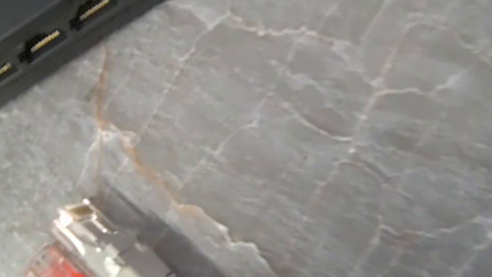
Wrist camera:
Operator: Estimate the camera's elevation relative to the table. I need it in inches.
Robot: ~4.9 inches
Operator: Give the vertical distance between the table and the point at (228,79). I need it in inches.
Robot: ~0.0 inches
